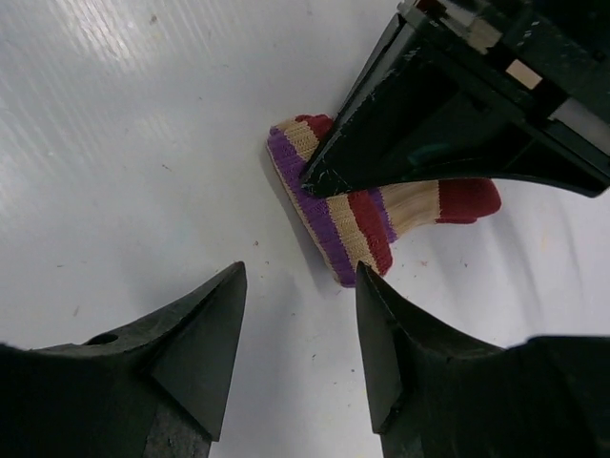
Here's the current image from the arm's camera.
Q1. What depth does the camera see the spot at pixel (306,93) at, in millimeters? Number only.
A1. 194

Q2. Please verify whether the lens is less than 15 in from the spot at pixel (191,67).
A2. Yes.

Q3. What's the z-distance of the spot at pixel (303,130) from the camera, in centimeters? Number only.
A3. 17.0

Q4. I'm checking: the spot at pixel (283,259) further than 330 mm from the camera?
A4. No.

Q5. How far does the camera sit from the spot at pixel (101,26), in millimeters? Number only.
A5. 148

